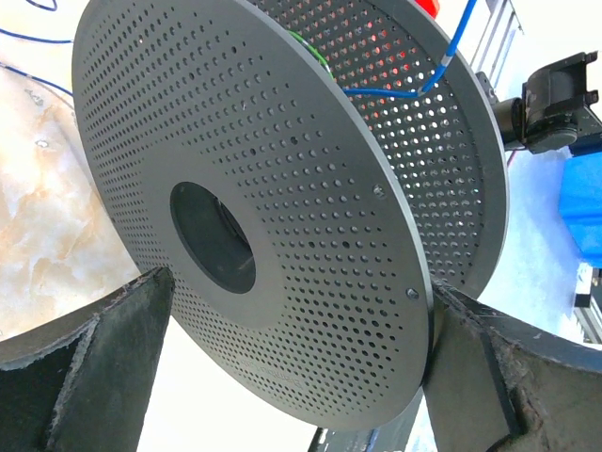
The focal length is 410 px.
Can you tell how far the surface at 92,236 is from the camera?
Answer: 235 mm
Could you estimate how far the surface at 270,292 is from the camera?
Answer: 151 mm
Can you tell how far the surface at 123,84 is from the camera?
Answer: 147 mm
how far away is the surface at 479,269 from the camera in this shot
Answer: 187 mm
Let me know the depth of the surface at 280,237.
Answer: 132 mm
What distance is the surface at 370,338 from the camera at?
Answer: 127 mm
